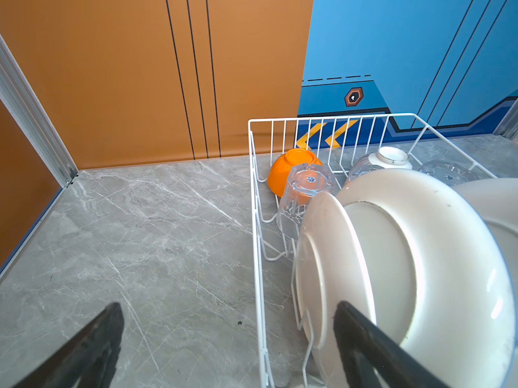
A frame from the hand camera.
(1) Where's the orange bowl located at [297, 156] relative to the claw, left or right?
Solution: Right.
(2) How far off is the orange bowl located at [297, 156] from whoever took this picture? Give it in cm.
Solution: 41 centimeters.
(3) pointing at the plate located at [461, 332]: required horizontal and vertical move
Give it in cm.
Solution: Right 14 centimeters / down 4 centimeters.
